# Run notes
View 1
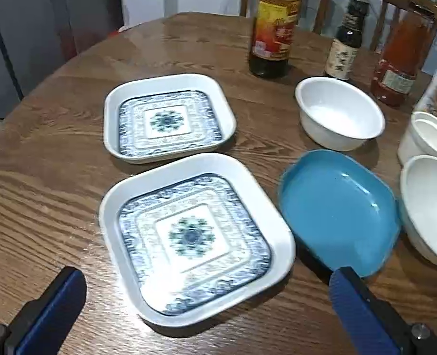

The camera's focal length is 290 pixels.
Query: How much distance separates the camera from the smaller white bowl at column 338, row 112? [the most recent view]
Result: About 37.3 centimeters.
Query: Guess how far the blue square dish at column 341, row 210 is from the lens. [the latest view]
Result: About 28.1 centimeters.
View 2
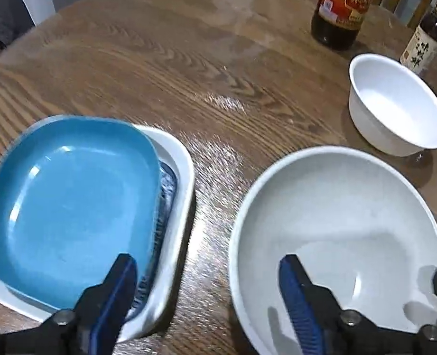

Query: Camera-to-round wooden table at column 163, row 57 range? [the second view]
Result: About 28.8 centimeters.
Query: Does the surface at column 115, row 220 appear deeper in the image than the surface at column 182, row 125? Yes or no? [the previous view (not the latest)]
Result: No.
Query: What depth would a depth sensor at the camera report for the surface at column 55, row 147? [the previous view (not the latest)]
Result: About 31.7 centimeters.
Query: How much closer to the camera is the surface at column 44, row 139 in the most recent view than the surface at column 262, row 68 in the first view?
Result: 22.4 centimeters.
